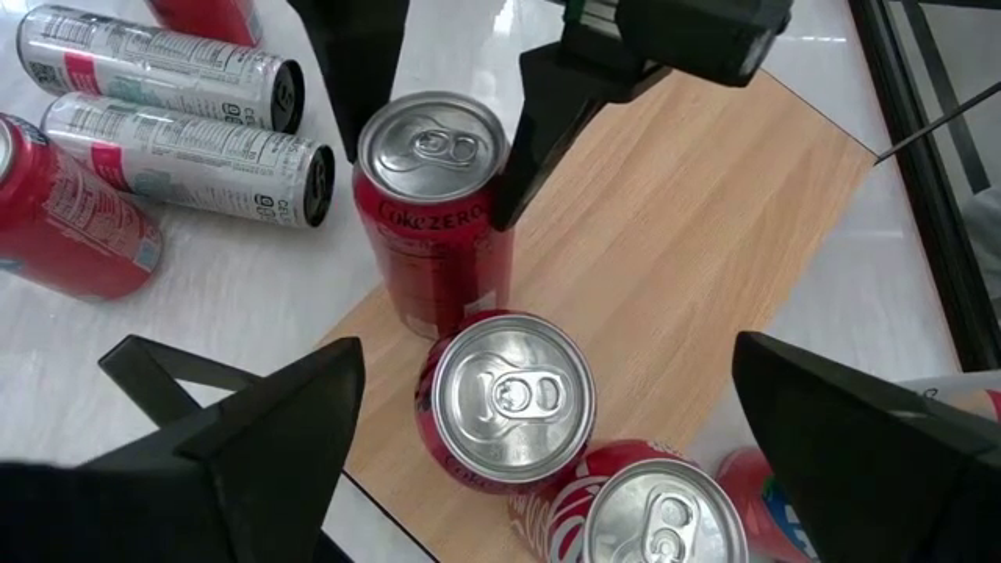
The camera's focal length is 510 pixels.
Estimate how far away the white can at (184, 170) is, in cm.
30.7
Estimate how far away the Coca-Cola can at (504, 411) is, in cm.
16.8
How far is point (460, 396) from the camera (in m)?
0.167
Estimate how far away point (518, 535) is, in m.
0.248
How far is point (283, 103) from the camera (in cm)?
34.0
